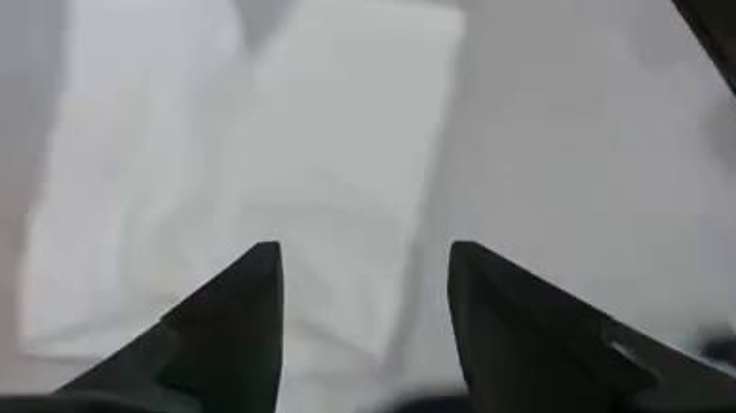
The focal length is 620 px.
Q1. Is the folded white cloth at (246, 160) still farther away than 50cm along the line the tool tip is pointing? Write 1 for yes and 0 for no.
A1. 0

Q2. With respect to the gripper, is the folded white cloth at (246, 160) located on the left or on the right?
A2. Left

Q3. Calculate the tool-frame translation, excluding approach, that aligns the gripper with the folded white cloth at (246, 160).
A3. Left: 5.6cm / down: 9.4cm

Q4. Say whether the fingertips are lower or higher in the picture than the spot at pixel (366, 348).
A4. Higher

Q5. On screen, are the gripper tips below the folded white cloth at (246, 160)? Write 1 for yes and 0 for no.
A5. 1

